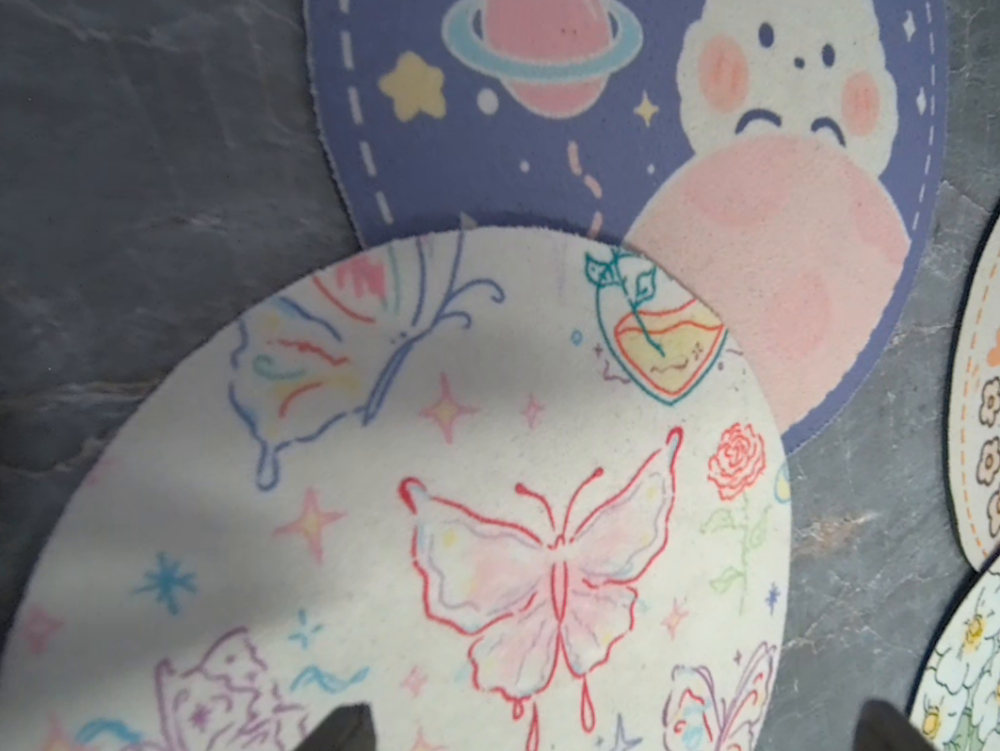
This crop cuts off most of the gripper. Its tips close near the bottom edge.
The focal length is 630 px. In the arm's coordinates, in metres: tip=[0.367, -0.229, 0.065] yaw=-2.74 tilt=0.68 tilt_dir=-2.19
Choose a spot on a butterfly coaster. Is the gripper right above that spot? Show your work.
Butterfly coaster: at (418, 557)
Where the gripper would land: (471, 615)
Offset right in the picture ≈ -0.011 m
Offset up in the picture ≈ 0.015 m
Picture right, in the arm's axes = (cos(yaw), sin(yaw)) = (cos(-2.74), sin(-2.74)) = (-0.920, -0.391)
Picture up, in the arm's axes = (-sin(yaw), cos(yaw)) = (0.391, -0.920)
Move = offset right × picture right + offset up × picture up = -0.011 × (-0.920, -0.391) + 0.015 × (0.391, -0.920) = (0.016, -0.009) m
Target = tip + move = (0.367, -0.229) + (0.016, -0.009) = (0.383, -0.238) m
Distance to move = √(0.016² + (-0.009)²) = 0.018 m
Lined up (within 0.02 m)? 0.018 < 0.02, so yes
